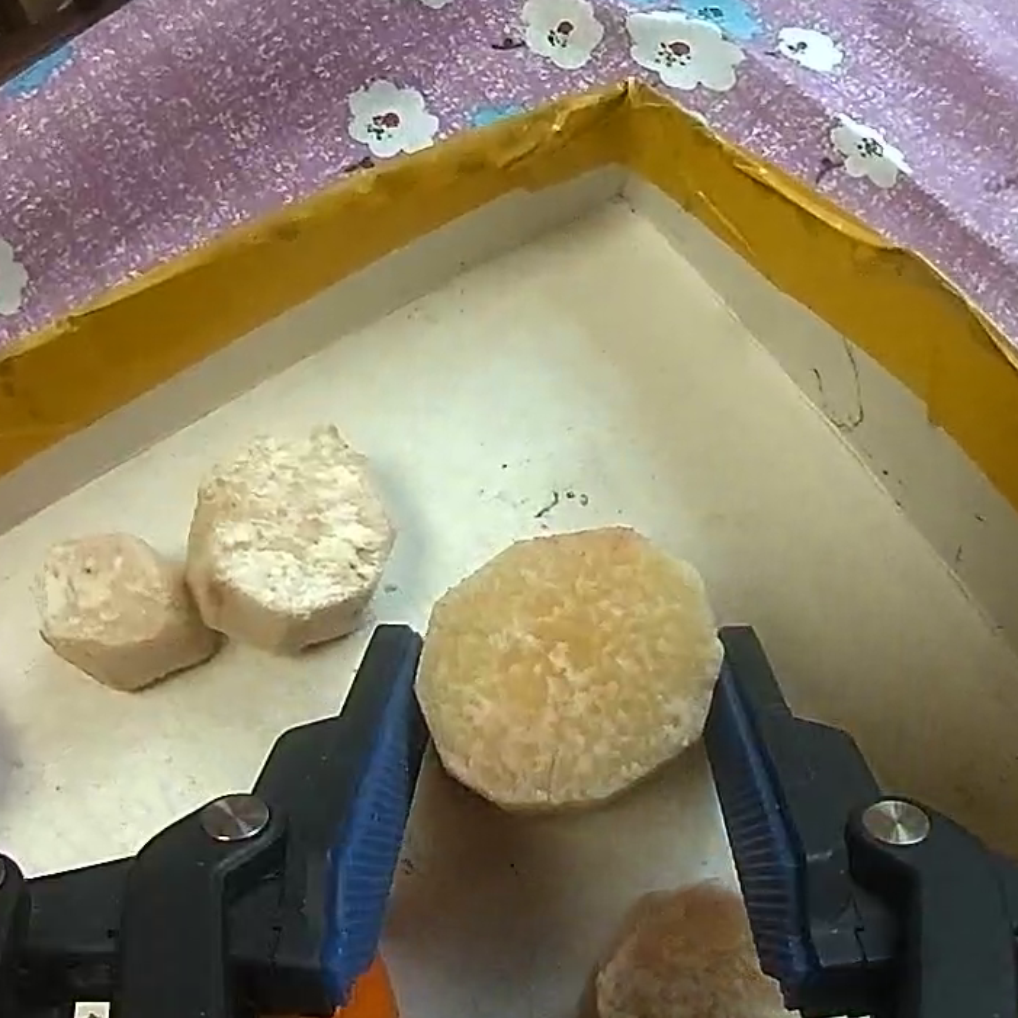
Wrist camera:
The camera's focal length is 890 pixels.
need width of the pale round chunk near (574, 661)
37 mm.
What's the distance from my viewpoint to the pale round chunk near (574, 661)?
104 mm.
